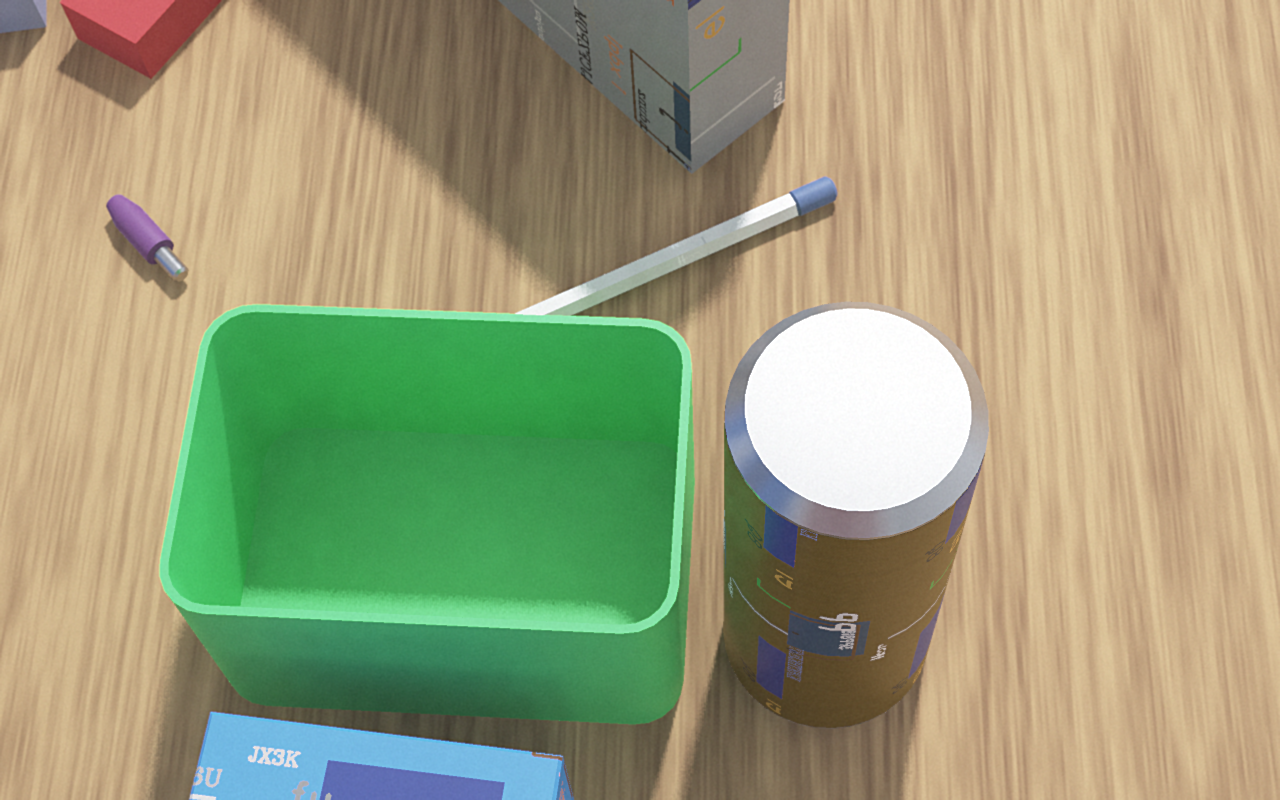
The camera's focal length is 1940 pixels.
> I'm trying to figure out if the can at [844, 506] or the plug at [146, 236] is closer to the camera. Which?
[a] the plug
[b] the can
[b]
> I'm trying to figure out if the bin at [438, 511] or the spot at [868, 321] is closer to the camera. Which?
[a] the spot at [868, 321]
[b] the bin at [438, 511]
[a]
> I'm trying to figure out if the spot at [1150, 648] or the spot at [773, 562] is closer to the camera. Which?
[a] the spot at [1150, 648]
[b] the spot at [773, 562]
[b]
> I'm trying to figure out if the pencil at [689, 250] or the spot at [387, 737] is closer to the camera. Which?
[a] the pencil at [689, 250]
[b] the spot at [387, 737]
[b]
> I'm trying to figure out if the spot at [152, 77] or the spot at [1252, 559] is closer to the camera. Which?
[a] the spot at [1252, 559]
[b] the spot at [152, 77]
[a]
> How much distance separates the camera from the spot at [557, 422]?
[a] 52.3 cm
[b] 200.2 cm
[c] 102.3 cm
[a]
> Can you measure the can at [844, 506] to the pencil at [689, 250]?
[a] 18.7 cm
[b] 38.7 cm
[c] 9.1 cm
[a]
